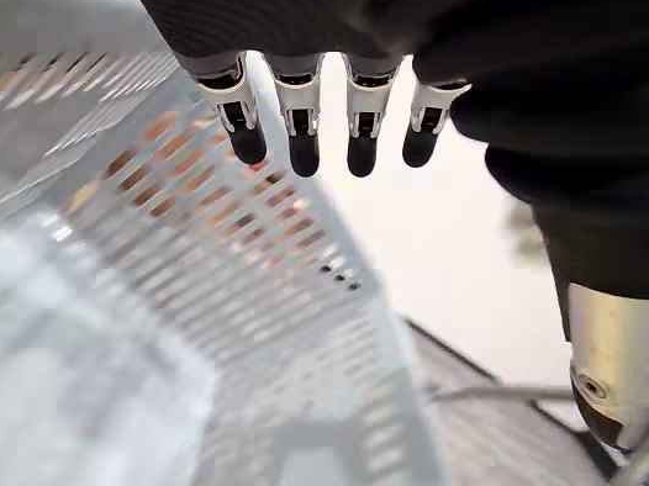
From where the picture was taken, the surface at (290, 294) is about 34.1 centimetres away.
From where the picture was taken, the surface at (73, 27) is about 12.4 centimetres away.
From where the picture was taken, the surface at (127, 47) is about 16.6 centimetres away.
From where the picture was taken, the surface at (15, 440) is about 21.6 centimetres away.
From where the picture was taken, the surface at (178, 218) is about 30.6 centimetres away.
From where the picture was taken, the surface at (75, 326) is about 27.8 centimetres away.
